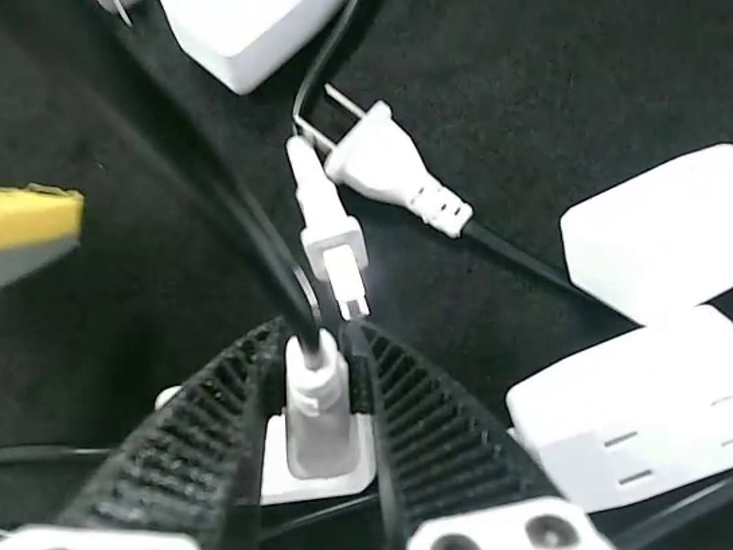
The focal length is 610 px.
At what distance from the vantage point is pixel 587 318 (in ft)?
0.51

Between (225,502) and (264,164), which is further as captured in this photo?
(264,164)

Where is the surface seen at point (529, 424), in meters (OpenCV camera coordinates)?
(0.034, 0.032, 0.131)

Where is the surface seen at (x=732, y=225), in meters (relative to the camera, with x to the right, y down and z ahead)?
(0.079, -0.011, 0.133)

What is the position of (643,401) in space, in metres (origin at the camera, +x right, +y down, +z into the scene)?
(0.054, 0.025, 0.122)

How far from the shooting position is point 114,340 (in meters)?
0.17

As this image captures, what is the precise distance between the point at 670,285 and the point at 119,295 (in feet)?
0.46

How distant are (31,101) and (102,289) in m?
0.07

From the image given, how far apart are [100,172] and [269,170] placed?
0.169 feet

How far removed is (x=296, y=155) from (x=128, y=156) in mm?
54

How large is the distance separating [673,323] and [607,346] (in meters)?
0.01

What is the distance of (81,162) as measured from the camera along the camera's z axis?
0.18 m

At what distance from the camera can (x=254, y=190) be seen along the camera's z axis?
0.17 meters

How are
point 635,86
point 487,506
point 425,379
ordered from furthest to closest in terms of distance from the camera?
point 635,86 → point 425,379 → point 487,506

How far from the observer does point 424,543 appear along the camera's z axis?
7.5cm

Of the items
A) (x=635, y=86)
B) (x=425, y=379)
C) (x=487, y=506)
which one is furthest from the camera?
(x=635, y=86)

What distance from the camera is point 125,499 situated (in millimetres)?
83

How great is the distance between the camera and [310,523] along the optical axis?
5.98 inches

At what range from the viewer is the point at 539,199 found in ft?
0.53

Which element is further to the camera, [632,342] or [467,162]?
[467,162]

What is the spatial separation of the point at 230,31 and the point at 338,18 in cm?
3.6

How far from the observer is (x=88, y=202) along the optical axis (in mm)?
179
